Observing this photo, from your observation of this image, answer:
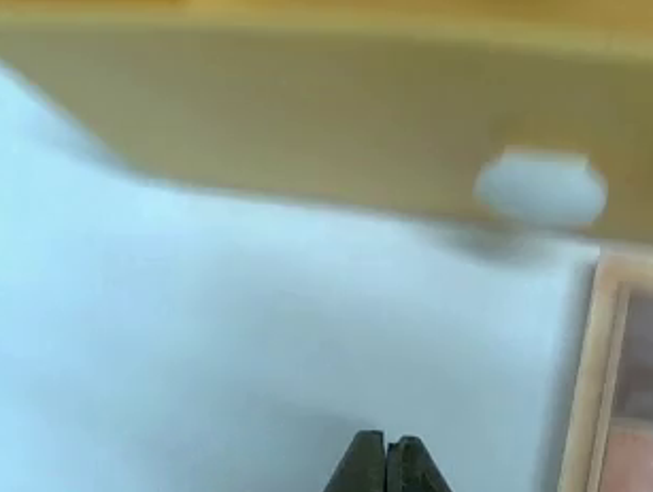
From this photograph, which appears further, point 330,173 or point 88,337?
point 88,337

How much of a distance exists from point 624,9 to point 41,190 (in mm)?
141

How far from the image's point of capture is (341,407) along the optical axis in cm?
17.4

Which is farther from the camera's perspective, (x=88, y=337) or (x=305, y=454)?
(x=88, y=337)

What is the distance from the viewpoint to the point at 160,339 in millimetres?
189

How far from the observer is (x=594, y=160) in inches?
5.33

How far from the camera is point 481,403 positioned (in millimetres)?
167

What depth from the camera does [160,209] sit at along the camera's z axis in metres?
0.200

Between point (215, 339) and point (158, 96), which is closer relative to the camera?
point (158, 96)

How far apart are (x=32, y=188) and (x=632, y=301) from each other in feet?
0.466

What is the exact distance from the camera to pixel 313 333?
0.181 meters

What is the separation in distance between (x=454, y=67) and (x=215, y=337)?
0.299 feet

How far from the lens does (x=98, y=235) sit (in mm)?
202

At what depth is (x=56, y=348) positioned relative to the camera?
195 mm

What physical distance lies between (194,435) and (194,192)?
56 millimetres

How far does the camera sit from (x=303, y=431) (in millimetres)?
175

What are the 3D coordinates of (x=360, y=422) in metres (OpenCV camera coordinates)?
(0.007, 0.037, 0.172)

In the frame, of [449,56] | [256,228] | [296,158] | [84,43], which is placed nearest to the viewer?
[449,56]

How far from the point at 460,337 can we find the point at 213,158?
63mm

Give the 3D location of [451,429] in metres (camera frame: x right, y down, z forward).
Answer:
(0.026, 0.037, 0.167)

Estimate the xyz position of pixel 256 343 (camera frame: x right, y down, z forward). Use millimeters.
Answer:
(-15, 21, 183)

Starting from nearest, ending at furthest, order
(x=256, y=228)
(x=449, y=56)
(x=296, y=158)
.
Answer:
(x=449, y=56) < (x=296, y=158) < (x=256, y=228)

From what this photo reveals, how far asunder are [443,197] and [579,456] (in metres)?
0.058
